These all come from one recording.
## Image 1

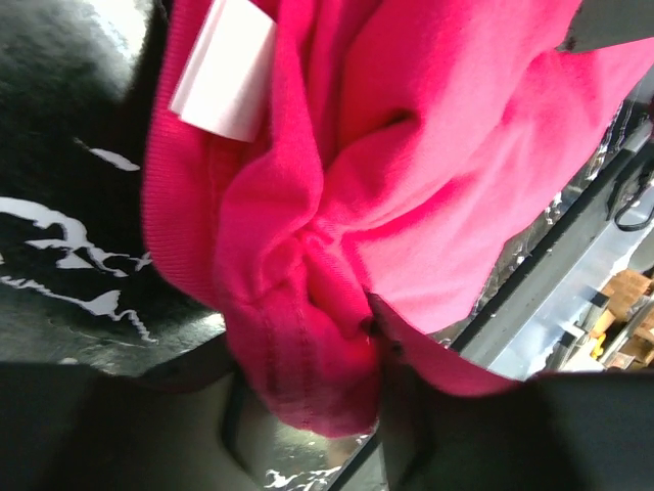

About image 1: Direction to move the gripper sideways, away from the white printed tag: right.
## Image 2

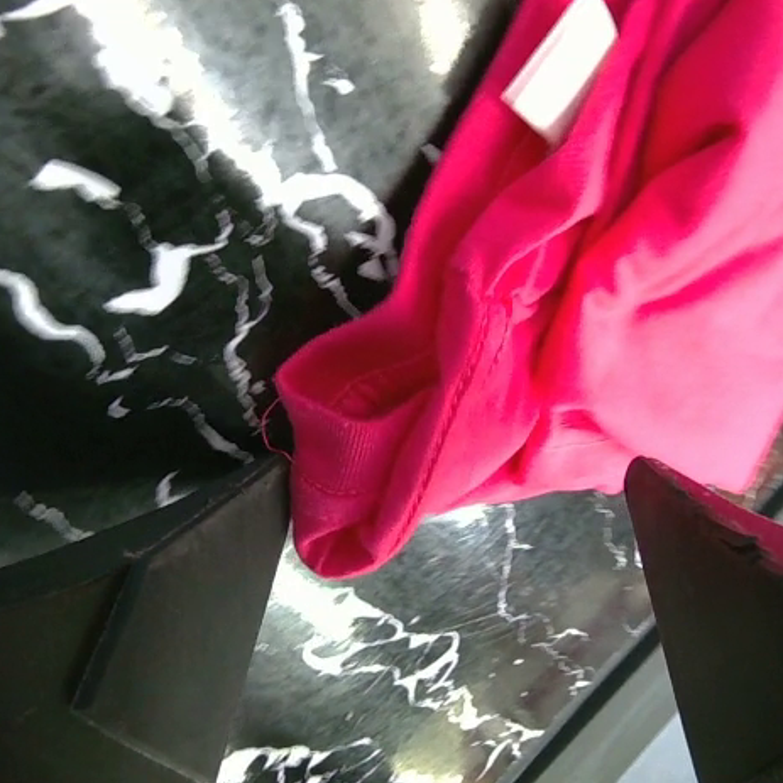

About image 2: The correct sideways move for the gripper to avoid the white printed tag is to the left.
